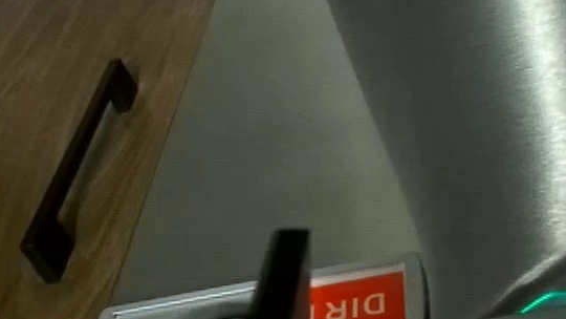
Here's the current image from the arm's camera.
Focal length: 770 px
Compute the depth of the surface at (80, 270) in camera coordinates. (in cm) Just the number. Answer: 51
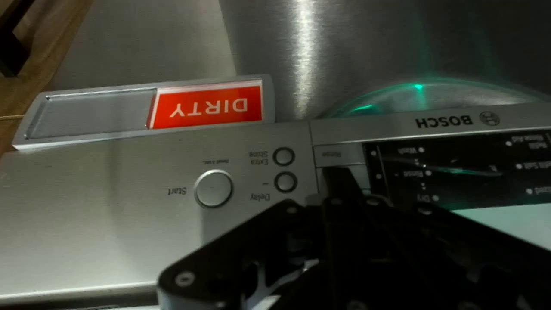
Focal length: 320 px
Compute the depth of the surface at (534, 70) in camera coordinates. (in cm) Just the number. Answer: 24
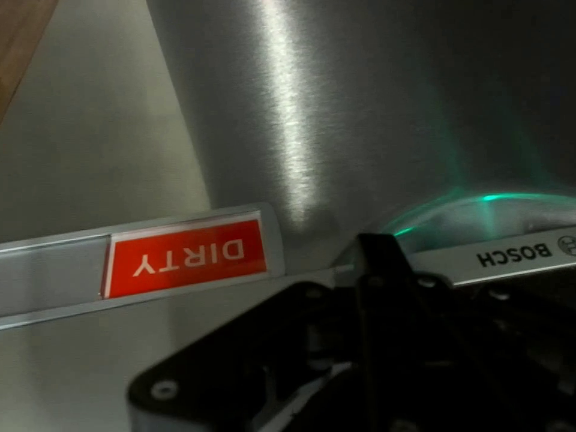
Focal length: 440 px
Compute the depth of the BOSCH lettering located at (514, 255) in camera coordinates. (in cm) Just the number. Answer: 20
